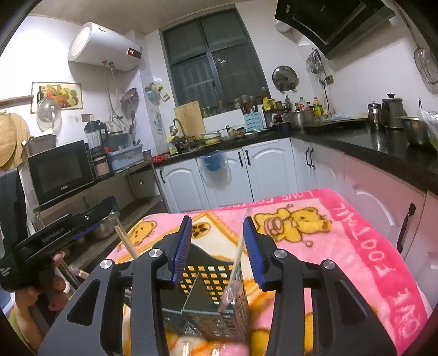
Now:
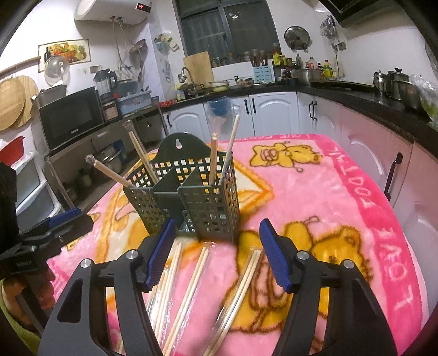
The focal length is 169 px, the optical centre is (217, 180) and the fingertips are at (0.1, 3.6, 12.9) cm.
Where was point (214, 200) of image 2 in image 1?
[224, 321]
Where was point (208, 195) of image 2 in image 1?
[218, 317]
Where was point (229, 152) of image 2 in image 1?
[238, 263]
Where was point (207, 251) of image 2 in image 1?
[218, 352]
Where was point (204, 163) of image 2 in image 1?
[207, 271]
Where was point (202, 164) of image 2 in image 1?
[204, 272]
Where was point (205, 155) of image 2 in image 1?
[208, 262]
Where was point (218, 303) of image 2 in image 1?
out of view
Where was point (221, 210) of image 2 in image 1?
[232, 327]
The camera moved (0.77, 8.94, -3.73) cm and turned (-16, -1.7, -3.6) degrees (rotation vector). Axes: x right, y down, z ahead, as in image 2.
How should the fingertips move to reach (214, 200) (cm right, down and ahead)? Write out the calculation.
Match in image 1: (224, 321)
Lens distortion: too large to triangulate
Estimated depth: about 21.5 cm
Right of the camera = (x - centre x) * depth / focal length = (214 - 217) * 21.5 / 169 = -0.4 cm
Down from the camera = (y - centre y) * depth / focal length = (200 - 180) * 21.5 / 169 = 2.5 cm
From the fingertips = (right, down, depth) - fingertips = (-0.4, 2.5, 21.5) - (0.1, 3.6, 12.9) = (-0.5, -1.1, 8.6) cm
If I closed now, would that point be between the fingertips? no
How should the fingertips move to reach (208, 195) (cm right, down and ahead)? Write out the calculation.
Match in image 1: (218, 317)
Lens distortion: too large to triangulate
Estimated depth: about 21.3 cm
Right of the camera = (x - centre x) * depth / focal length = (208 - 217) * 21.3 / 169 = -1.1 cm
Down from the camera = (y - centre y) * depth / focal length = (195 - 180) * 21.3 / 169 = 1.9 cm
From the fingertips = (right, down, depth) - fingertips = (-1.1, 1.9, 21.3) - (0.1, 3.6, 12.9) = (-1.2, -1.7, 8.4) cm
If I closed now, would that point be between the fingertips? no
